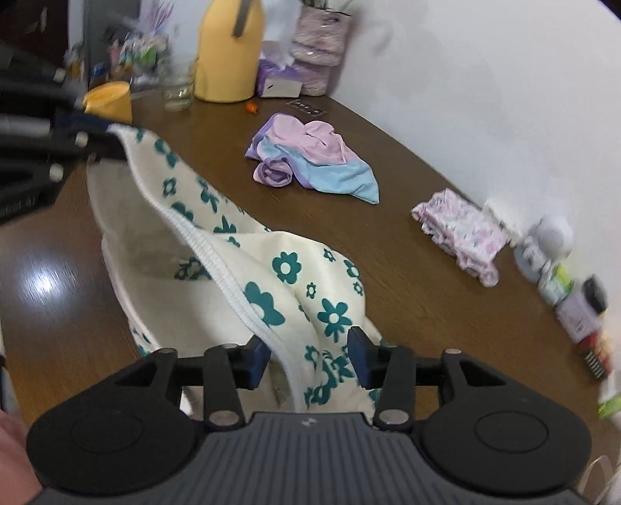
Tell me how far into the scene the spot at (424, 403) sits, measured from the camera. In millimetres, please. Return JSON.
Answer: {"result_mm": 260}
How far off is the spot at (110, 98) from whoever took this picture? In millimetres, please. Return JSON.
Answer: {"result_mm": 377}
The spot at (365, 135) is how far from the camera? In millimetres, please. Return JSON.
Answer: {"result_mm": 587}
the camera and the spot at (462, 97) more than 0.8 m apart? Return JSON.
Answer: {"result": false}
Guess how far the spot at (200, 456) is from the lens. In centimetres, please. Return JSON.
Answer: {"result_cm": 4.2}
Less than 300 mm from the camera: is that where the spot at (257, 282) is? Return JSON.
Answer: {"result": true}
